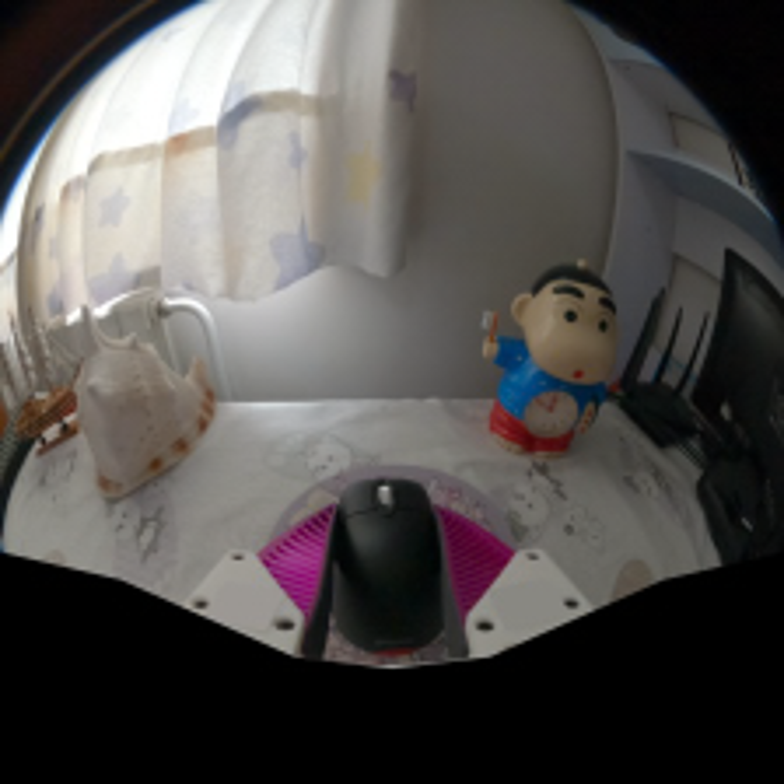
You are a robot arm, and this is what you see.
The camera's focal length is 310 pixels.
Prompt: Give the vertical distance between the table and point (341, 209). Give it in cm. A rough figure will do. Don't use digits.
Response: Twenty-three centimetres

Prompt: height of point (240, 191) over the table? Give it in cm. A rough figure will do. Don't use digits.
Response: Twenty-seven centimetres

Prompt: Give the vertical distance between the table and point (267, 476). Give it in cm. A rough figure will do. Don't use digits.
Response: Zero centimetres

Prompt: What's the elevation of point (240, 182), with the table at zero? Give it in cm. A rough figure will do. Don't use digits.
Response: Twenty-eight centimetres

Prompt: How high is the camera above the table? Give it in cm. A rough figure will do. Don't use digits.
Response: Twenty-five centimetres

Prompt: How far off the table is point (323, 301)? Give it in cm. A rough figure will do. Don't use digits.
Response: Five centimetres

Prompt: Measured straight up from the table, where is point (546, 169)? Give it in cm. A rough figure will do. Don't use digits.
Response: Thirty-eight centimetres

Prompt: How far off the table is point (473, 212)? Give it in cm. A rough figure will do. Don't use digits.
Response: Twenty-four centimetres

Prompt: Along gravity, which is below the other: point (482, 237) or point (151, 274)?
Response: Point (151, 274)

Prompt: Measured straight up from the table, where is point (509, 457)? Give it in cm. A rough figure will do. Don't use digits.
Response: Zero centimetres

